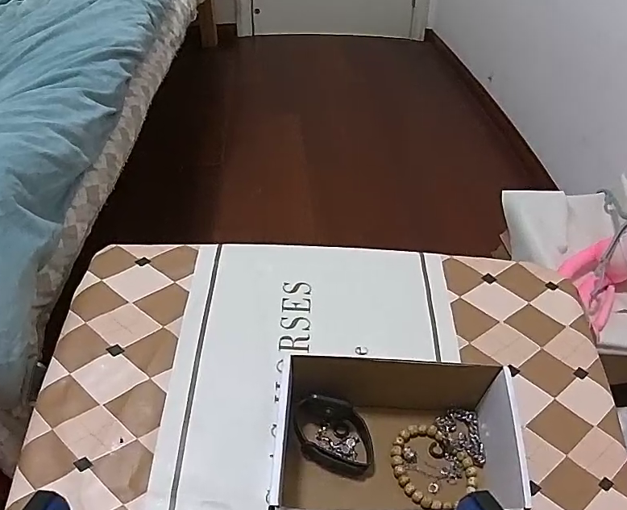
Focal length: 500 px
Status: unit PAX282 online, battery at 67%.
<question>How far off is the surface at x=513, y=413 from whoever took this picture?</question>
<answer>0.335 m.</answer>
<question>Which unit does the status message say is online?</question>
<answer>PAX282</answer>
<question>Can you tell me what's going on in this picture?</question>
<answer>An open white box holding a few bracelets and other jewelry sits on a diamond-patterned table in a room with a bed and a dark wooden floor.</answer>
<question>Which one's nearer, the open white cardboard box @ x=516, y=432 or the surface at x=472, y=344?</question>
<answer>The open white cardboard box @ x=516, y=432.</answer>
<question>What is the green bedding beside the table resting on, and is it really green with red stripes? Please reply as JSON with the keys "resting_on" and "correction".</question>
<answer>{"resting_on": "a bed", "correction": "The bedding is plain light blue, not green with red stripes."}</answer>
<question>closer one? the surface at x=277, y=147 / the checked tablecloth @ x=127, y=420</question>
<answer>The checked tablecloth @ x=127, y=420.</answer>
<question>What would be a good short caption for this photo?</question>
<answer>A small box of trinkets on a patterned bedroom table.</answer>
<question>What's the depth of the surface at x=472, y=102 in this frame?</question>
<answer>1.907 m.</answer>
